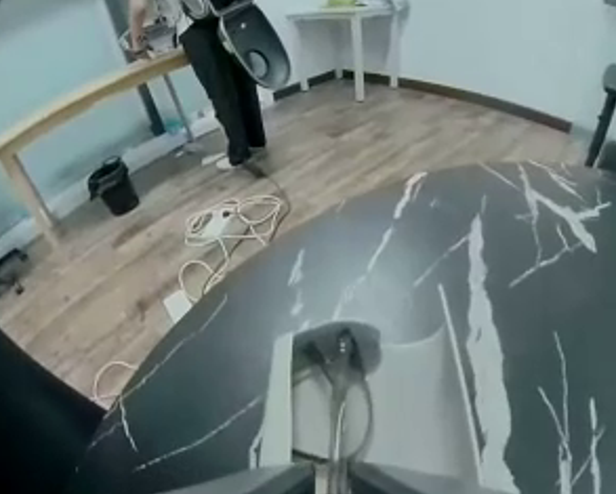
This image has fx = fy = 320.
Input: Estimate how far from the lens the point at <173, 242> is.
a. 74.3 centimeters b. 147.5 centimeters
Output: b
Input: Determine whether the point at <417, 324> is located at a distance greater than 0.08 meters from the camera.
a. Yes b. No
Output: a
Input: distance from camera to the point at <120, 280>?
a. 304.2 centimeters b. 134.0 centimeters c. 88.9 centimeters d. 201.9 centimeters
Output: b
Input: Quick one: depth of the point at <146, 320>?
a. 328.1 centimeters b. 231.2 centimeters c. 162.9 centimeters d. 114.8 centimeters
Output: d
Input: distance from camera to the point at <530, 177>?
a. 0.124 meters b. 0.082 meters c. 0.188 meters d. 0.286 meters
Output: d
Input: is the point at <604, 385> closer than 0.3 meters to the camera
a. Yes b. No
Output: a
